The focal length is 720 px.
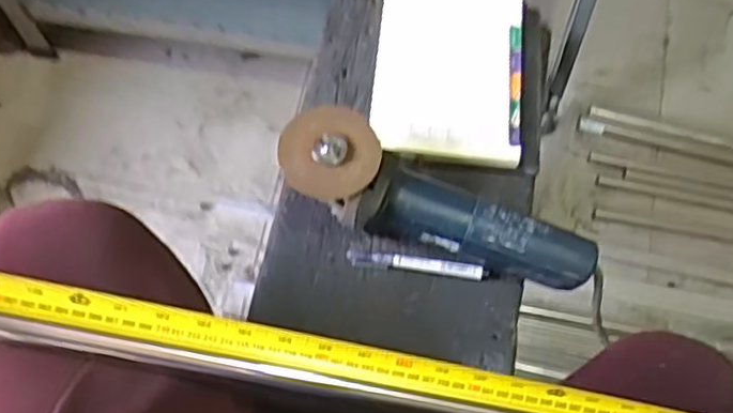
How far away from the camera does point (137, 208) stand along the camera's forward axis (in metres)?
1.140

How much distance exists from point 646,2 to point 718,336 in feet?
1.975

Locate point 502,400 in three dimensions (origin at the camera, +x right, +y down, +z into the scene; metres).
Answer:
(0.089, 0.127, 0.460)

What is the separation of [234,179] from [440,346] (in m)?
0.597

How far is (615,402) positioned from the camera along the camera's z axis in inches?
18.12

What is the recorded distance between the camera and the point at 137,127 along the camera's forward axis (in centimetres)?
118.4

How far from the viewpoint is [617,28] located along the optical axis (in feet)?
4.142

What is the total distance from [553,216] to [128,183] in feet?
2.218

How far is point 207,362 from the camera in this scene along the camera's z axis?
0.445 m

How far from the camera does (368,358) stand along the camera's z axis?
0.451 metres

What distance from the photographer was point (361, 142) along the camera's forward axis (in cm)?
62.9

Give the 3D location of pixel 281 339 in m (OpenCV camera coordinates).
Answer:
(-0.053, 0.084, 0.446)

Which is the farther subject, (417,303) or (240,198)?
(240,198)

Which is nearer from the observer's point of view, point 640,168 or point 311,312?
point 311,312

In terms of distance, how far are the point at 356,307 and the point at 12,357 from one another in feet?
1.016

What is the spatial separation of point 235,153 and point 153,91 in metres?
0.183

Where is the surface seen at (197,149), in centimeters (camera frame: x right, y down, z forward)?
(-27.3, -9.1, 118.0)

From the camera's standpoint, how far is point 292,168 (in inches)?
24.77

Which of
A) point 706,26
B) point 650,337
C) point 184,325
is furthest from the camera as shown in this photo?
point 706,26

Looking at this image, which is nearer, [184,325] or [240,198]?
[184,325]

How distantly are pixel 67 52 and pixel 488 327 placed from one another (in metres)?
0.922

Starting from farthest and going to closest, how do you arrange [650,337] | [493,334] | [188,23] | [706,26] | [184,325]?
[706,26] → [188,23] → [493,334] → [650,337] → [184,325]

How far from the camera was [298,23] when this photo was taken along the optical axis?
1120mm
